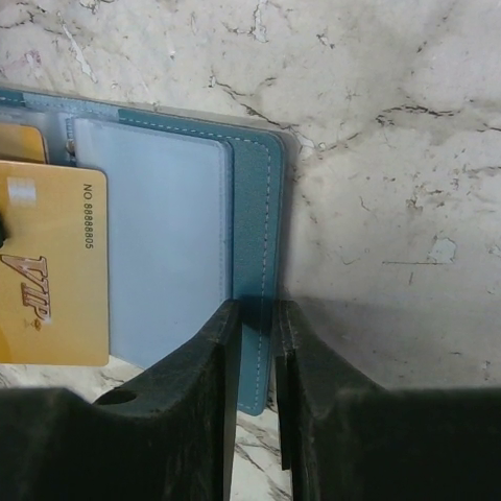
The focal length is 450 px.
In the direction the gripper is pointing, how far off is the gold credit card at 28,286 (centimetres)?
about 1.7 cm

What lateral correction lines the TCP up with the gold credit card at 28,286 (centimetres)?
left 8.6 cm

